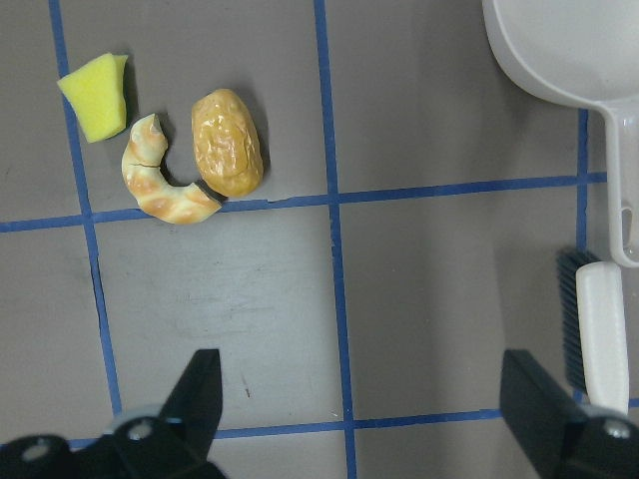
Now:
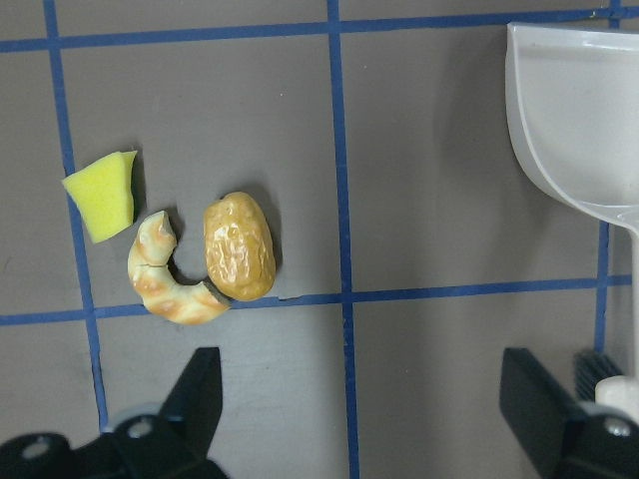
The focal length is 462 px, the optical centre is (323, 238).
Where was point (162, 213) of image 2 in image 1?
[153, 115]
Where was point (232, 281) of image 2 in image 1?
[219, 172]
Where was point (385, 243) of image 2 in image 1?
[370, 144]
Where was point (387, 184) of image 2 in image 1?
[370, 85]
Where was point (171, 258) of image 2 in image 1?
[163, 161]
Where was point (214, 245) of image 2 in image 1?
[201, 136]
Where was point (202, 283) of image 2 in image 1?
[193, 184]
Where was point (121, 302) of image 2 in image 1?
[117, 207]
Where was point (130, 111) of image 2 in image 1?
[121, 19]
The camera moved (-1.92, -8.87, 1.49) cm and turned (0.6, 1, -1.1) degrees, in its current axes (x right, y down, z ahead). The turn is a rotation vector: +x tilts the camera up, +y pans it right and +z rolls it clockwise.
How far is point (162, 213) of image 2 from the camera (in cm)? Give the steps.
Match in image 1: (153, 115)
Lens distortion: small
Corrected for the turn = (153, 115) rotated by (-0.6, -1, 1.1) degrees = (147, 116)
Shift in y = 116 − 213 = -97 px
Pixels from centre = 116 − 238 = -122 px
Depth = (focal length × move down − pixels from centre × move ahead) ÷ shift = (462 × (-8.87) − (-122) × 1.49) ÷ (-97) = (-4097.94 − (-181.78)) ÷ (-97) = -3916.16 ÷ (-97) = 40.4 cm
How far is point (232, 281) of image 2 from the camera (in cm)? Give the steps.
Match in image 1: (219, 172)
Lens distortion: small
Corrected for the turn = (219, 172) rotated by (-0.6, -1, 1.1) degrees = (212, 175)
Shift in y = 175 − 281 = -106 px
Pixels from centre = 175 − 238 = -63 px
Depth = (focal length × move down − pixels from centre × move ahead) ÷ shift = (462 × (-8.87) − (-63) × 1.49) ÷ (-106) = (-4097.94 − (-93.87)) ÷ (-106) = -4004.07 ÷ (-106) = 37.8 cm
